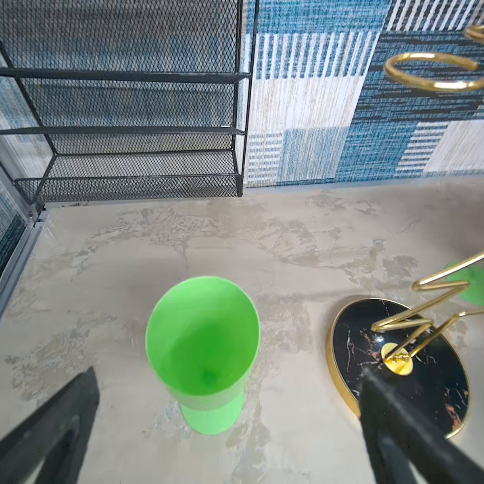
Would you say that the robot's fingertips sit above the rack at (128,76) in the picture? No.
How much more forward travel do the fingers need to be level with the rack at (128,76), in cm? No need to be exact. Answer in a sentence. The approach-axis offset between the TCP and the rack at (128,76) is 37 centimetres.
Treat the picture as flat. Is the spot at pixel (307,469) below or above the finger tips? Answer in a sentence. The spot at pixel (307,469) appears below the finger tips in the picture.
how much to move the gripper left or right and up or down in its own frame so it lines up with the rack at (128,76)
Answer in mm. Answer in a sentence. Aligning the claw with the rack at (128,76) in the gripper's own frame takes 134 millimetres left and 102 millimetres up.
